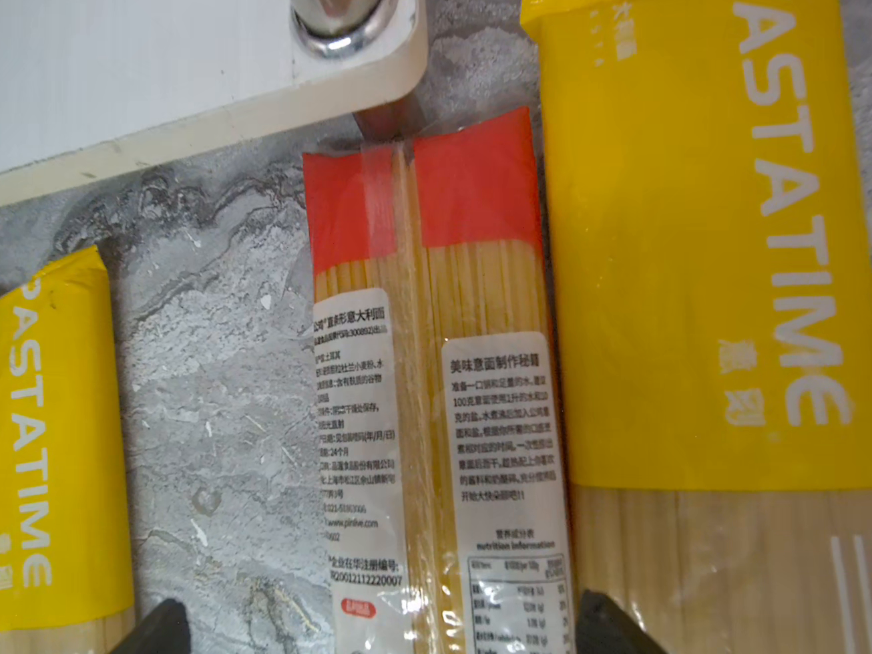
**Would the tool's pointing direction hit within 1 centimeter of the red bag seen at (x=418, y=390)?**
No

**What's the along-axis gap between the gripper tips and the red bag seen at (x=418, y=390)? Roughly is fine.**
For the fingertips to be even with the red bag seen at (x=418, y=390), the arm must advance 6 centimeters.

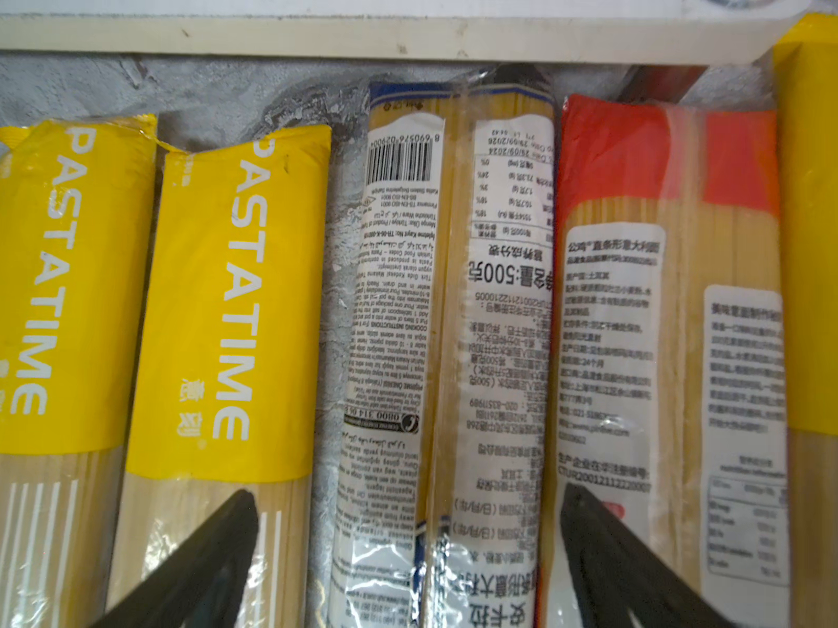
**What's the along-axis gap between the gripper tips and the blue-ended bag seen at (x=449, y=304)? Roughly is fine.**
For the fingertips to be even with the blue-ended bag seen at (x=449, y=304), the arm must advance 7 centimeters.

